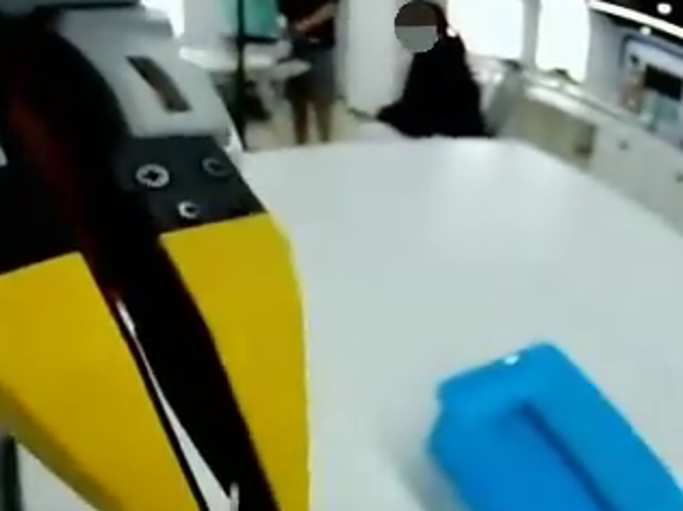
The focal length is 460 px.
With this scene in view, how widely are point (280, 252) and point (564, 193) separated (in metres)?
0.880

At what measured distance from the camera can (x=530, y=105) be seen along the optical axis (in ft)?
9.453

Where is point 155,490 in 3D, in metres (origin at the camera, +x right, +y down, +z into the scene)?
(-0.028, 0.037, 0.061)

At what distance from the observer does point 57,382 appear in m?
0.056

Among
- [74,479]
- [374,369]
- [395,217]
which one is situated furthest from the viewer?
[395,217]

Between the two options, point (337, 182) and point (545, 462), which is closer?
point (545, 462)

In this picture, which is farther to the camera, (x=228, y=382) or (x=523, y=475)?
(x=523, y=475)

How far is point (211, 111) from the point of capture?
10.0 centimetres

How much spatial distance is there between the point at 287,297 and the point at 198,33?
156.43 inches

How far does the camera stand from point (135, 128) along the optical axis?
85 mm

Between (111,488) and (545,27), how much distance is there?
580.9cm

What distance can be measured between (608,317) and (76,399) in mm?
551

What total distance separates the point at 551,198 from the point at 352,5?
3486 mm

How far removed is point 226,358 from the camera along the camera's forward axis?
7.6 cm

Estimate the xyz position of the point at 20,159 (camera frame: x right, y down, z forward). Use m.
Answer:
(-0.056, -0.020, 0.067)

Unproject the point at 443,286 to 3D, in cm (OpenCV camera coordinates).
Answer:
(10.7, 3.0, 47.1)

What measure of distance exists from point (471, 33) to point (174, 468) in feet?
16.462

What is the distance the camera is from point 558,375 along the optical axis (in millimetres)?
314

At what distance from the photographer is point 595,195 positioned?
86.7 centimetres

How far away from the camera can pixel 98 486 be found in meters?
0.056

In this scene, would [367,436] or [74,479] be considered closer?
[74,479]

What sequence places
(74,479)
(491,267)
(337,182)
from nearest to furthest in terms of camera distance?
(74,479)
(491,267)
(337,182)

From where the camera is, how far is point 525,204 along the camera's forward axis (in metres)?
0.735
